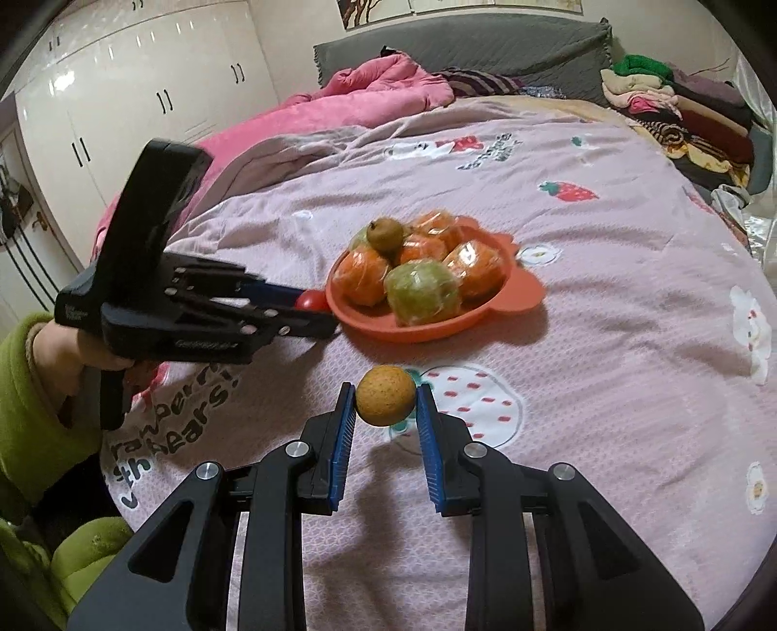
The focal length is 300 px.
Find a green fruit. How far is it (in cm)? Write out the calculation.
Position in the image: (422, 290)
Edges: (388, 299), (458, 285)
Apparent size = √((458 - 388)² + (299 - 285)²) = 71 px
Actual size ≈ 4.1 cm
Depth = focal length × actual size / apparent size = 300 × 4.1 / 71 = 17.3 cm
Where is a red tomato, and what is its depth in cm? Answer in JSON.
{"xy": [311, 299], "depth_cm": 20.1}
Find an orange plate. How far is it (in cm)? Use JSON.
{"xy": [522, 292], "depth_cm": 15.7}
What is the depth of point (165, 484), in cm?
12.9
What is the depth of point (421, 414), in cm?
10.7
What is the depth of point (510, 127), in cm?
50.6
